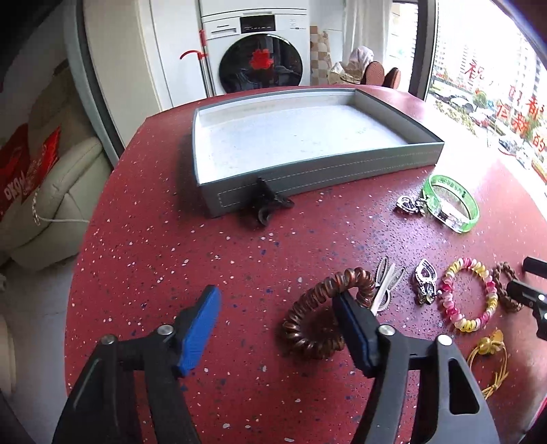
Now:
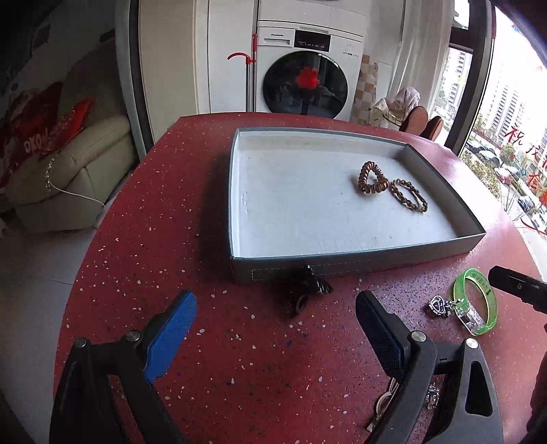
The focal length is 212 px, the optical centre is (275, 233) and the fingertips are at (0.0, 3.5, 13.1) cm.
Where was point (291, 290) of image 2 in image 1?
[253, 205]
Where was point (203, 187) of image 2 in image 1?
[176, 161]
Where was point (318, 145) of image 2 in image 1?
[273, 106]
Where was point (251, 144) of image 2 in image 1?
[212, 120]
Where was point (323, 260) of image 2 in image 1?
[276, 172]
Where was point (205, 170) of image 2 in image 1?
[175, 149]
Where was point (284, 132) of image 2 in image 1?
[239, 102]
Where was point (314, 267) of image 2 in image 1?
[270, 182]
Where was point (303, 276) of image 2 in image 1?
[261, 190]
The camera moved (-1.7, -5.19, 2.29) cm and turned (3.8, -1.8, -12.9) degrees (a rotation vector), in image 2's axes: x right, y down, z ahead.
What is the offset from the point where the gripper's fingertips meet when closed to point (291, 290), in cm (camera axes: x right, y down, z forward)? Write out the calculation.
Same point in image 1: (253, 205)
Lens distortion: small
With the camera's turn undone = (253, 205) rotated by (-3.8, 1.8, 12.9) degrees = (265, 216)
Disparity in y = 216 - 290 = -74 px
Pixels from centre = 216 - 233 = -17 px
Depth = (focal length · move down - pixels from centre · move ahead) / disparity = (212 · (-5.19) - (-17) · 2.29) / (-74) = (-1100.28 - (-38.93)) / (-74) = -1061.35 / (-74) = 14.3 cm
Right of the camera = (x - centre x) · depth / focal length = (291 - 275) · 14.3 / 212 = 1.1 cm
Down from the camera = (y - centre y) · depth / focal length = (290 - 233) · 14.3 / 212 = 3.8 cm
From the fingertips = (right, down, depth) - fingertips = (1.1, 3.8, 14.3) - (0.0, 3.5, 13.1) = (1.1, 0.3, 1.2) cm
Is that point where the fingertips would close? maybe
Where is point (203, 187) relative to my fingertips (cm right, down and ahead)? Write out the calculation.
Same point in image 1: (176, 161)
Lens distortion: too large to triangulate
Depth by eye ≈ 23.2 cm
Right of the camera ≈ -8.4 cm
Down from the camera ≈ -5.4 cm
From the fingertips = (right, down, depth) - fingertips = (-8.4, -5.4, 23.2) - (0.0, 3.5, 13.1) = (-8.4, -8.9, 10.1) cm
Is that point where the fingertips would close? no
